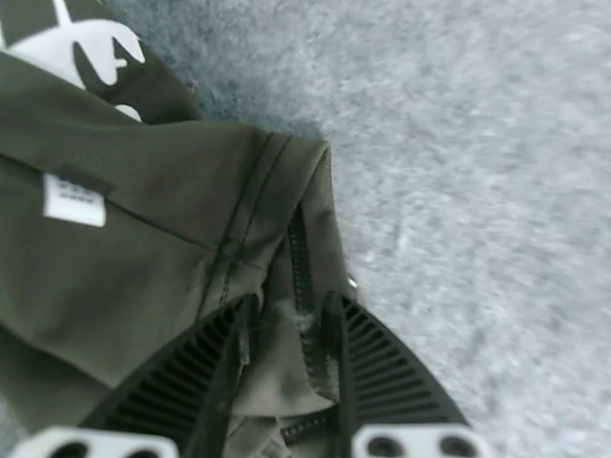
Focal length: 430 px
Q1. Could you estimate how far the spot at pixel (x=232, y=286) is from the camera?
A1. around 0.14m

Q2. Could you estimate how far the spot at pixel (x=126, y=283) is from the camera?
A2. around 0.14m

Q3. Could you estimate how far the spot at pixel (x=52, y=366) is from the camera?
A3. around 0.13m

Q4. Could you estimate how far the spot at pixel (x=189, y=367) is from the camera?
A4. around 0.10m

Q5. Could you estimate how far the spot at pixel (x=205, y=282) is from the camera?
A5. around 0.14m

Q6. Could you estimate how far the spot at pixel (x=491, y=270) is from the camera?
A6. around 0.16m

